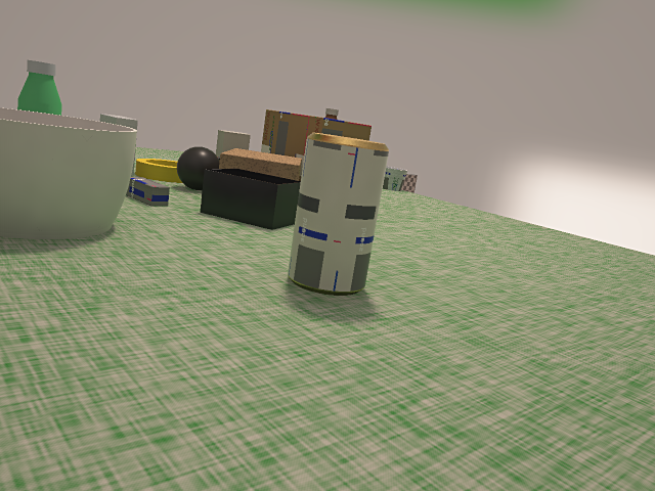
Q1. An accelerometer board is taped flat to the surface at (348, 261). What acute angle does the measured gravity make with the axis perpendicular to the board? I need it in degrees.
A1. 90

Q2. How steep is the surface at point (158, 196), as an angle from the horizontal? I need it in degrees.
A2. 90

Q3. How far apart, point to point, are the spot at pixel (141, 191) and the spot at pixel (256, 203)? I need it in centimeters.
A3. 15

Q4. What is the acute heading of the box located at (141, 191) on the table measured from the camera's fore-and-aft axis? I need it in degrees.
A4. 48

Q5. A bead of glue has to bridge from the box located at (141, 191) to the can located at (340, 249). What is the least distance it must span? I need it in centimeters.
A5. 27

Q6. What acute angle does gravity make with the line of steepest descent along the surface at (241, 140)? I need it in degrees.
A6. 0

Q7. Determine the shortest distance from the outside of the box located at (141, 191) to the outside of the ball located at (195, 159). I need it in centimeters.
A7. 9

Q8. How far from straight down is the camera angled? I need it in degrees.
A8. 77

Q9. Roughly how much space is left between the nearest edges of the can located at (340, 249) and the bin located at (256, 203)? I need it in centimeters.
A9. 16

